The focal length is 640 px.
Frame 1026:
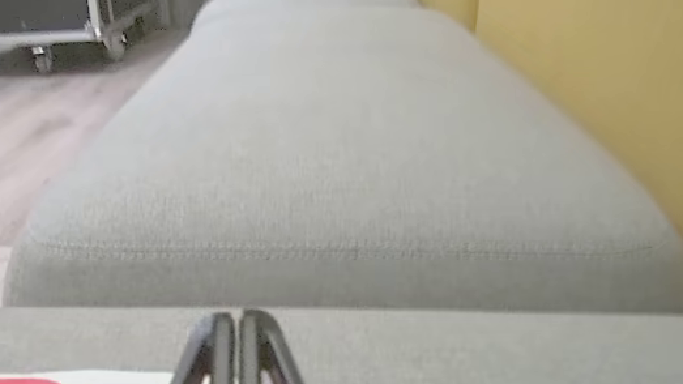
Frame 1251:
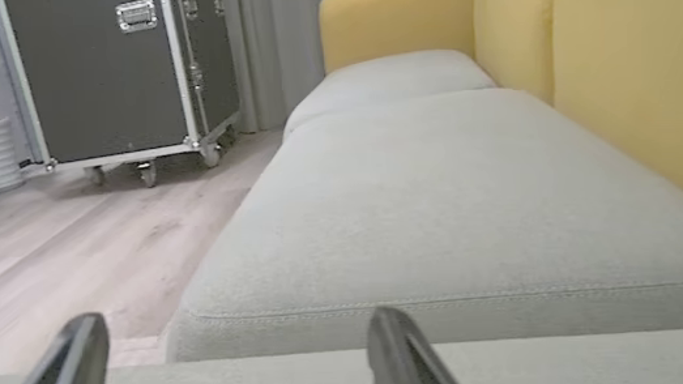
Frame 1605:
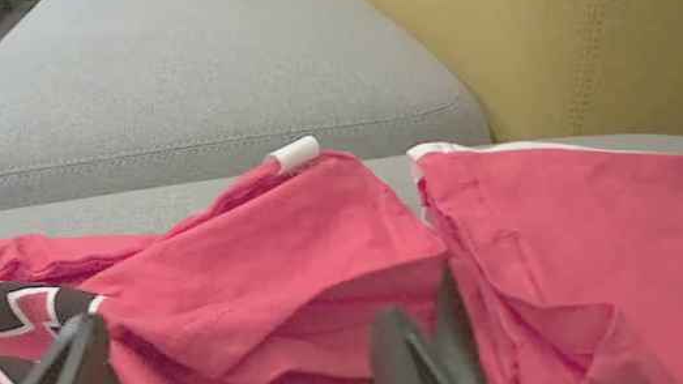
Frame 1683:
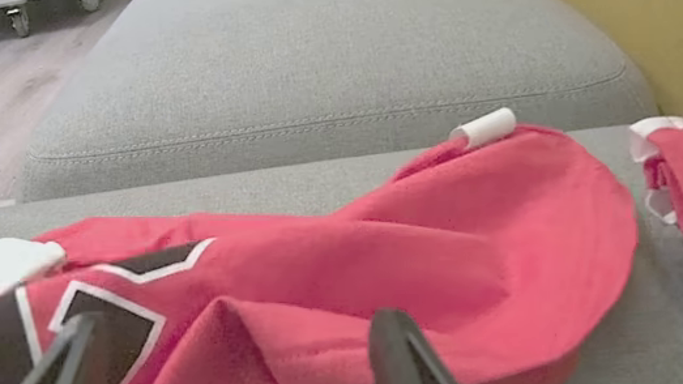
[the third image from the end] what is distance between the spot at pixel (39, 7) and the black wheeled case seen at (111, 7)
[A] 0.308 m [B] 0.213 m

A

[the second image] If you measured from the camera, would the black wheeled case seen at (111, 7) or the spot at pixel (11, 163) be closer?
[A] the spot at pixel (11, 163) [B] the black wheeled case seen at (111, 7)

B

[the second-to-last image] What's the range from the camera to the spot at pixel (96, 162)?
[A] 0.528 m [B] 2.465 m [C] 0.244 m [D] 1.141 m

A

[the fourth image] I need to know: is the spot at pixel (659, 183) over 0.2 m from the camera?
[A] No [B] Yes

B

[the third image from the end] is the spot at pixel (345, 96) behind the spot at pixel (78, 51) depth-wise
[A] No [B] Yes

A

